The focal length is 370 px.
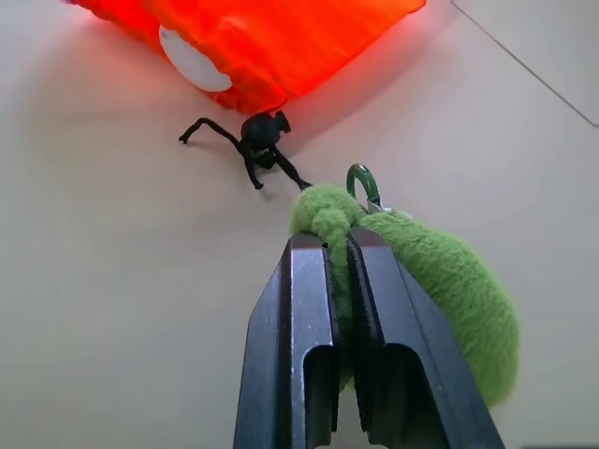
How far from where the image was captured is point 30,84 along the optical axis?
174 millimetres

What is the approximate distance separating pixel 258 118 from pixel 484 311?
0.387 ft

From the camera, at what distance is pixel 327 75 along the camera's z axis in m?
0.188

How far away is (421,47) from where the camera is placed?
0.244 metres

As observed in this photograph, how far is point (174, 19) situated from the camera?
0.528 ft

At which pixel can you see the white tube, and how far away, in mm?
[196,62], 167 mm

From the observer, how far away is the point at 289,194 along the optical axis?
0.537 ft

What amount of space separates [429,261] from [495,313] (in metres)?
0.020

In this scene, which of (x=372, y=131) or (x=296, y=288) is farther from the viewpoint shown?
(x=372, y=131)

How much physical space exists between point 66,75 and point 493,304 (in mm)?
207

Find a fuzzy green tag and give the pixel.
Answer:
[440,281]

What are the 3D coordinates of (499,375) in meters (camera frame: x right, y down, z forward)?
(0.049, 0.037, 0.088)

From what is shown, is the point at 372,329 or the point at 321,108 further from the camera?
the point at 321,108

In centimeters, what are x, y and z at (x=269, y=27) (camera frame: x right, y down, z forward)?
(-1.3, -9.6, 18.0)

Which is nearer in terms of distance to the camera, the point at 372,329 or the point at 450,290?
the point at 372,329

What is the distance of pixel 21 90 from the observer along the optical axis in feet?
0.564

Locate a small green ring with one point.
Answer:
(363, 180)

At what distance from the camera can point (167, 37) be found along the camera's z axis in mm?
168

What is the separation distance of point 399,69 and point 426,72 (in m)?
0.019

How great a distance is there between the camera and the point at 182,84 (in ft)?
0.619
